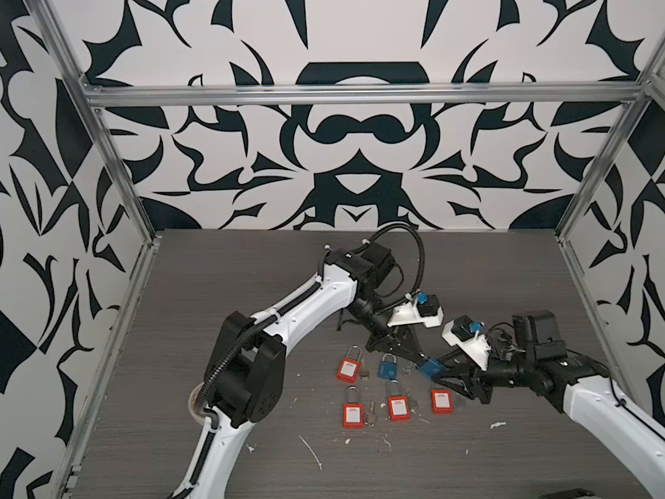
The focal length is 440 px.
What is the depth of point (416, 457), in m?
0.86
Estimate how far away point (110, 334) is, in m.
1.09
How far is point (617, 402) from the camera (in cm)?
54.7
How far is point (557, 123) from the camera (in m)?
1.04
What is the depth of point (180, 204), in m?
1.23
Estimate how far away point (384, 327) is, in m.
0.78
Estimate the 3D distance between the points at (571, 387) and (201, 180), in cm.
96.8
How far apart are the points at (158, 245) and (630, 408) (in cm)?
114.3
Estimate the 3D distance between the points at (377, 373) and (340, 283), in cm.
37.3
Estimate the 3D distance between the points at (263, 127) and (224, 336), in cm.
64.2
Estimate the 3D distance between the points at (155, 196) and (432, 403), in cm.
89.9
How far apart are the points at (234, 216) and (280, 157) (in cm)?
24.4
